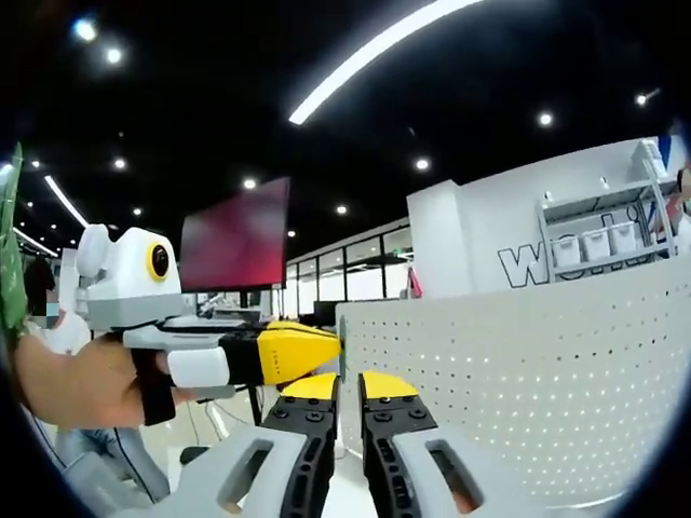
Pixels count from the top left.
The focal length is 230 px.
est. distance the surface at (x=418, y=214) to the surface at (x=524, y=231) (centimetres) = 138.3
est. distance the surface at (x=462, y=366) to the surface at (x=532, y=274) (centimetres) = 243.1
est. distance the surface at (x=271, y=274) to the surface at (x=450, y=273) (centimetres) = 226.6
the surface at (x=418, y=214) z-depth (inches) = 111.4
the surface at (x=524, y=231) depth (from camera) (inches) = 77.8
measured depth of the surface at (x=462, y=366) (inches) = 10.5
